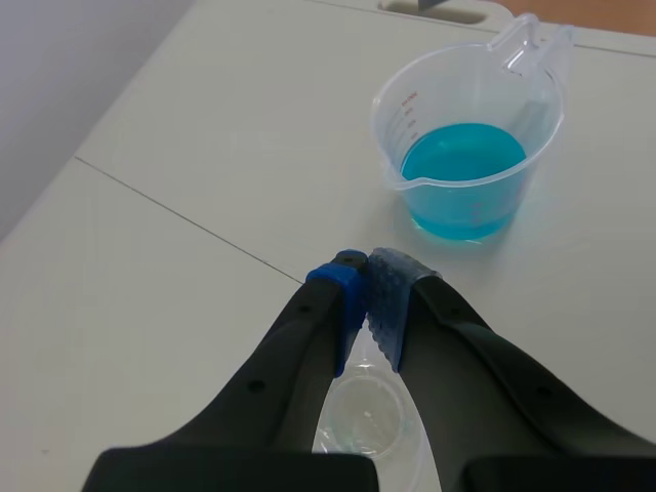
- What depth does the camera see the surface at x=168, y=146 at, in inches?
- Roughly 15.0 in.
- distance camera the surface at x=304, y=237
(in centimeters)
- It's about 30.0 cm away.
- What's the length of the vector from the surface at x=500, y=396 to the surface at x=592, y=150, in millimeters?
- ~259 mm
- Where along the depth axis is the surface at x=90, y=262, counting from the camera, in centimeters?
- 35.5 cm, roughly.
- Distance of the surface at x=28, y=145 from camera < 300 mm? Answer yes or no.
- no
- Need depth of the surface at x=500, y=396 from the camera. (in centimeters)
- Somewhere near 6.8 cm.
